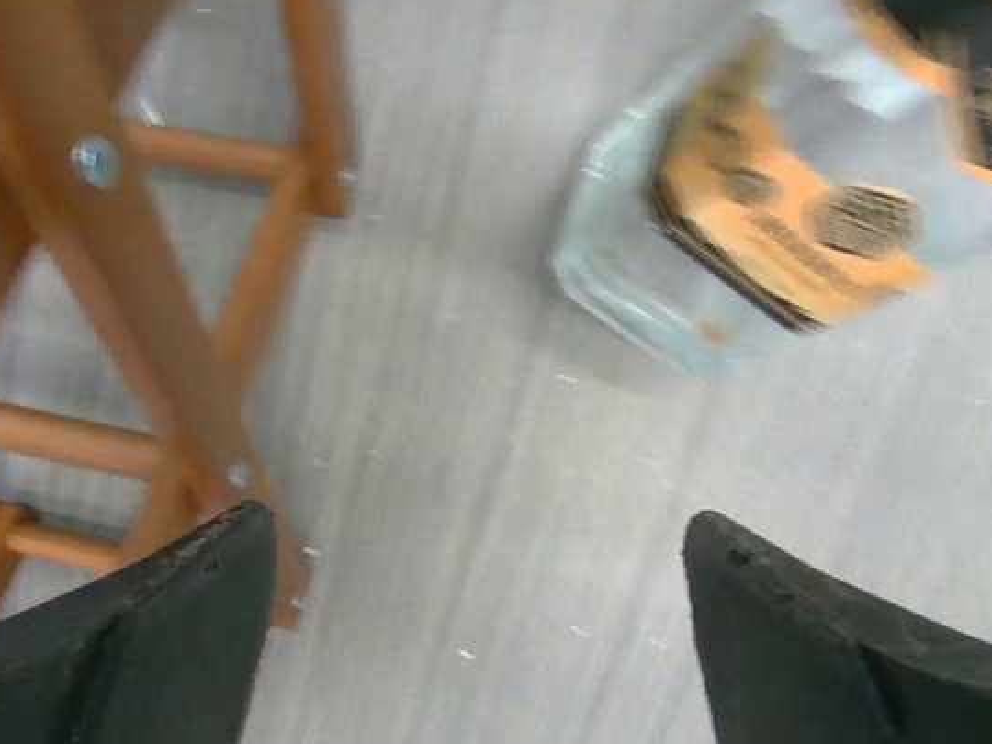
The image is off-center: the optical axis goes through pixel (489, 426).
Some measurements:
[request] Position of the bottle w.r.t. the fingertips, camera axes x right, y down, z forward, in millimeters.
[reply] (75, -73, -9)
[request] how far away is the label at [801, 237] from the gripper's fingertips in x, y and z? use millimeters and camera axes x right, y down, z forward, measuring from the fingertips.
[reply] (68, -57, 16)
